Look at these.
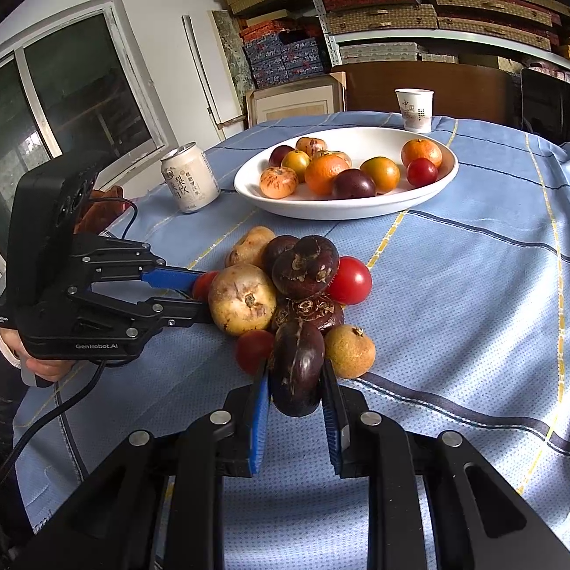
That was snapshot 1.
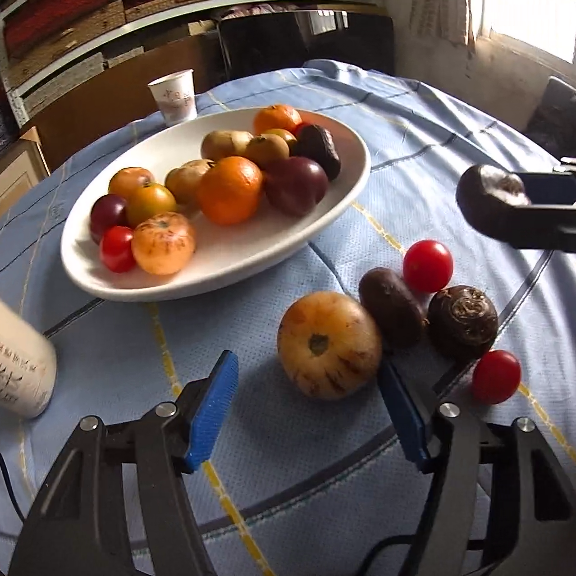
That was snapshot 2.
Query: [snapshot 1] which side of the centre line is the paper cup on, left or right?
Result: Right
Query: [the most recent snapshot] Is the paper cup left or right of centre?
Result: Left
